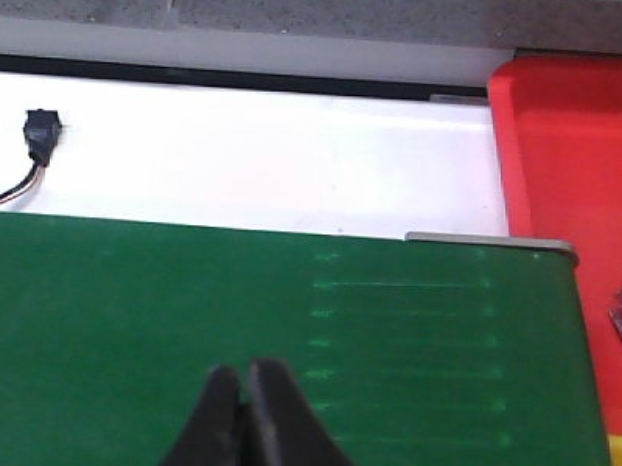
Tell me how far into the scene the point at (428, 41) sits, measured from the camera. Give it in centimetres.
48.1cm.
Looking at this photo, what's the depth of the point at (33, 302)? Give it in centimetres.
33.8cm.
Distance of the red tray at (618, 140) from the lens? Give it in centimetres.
51.0cm.
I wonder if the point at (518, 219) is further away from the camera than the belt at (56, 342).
Yes.
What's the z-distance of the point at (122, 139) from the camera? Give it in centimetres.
49.4cm.
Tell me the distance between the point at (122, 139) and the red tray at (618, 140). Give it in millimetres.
319mm.
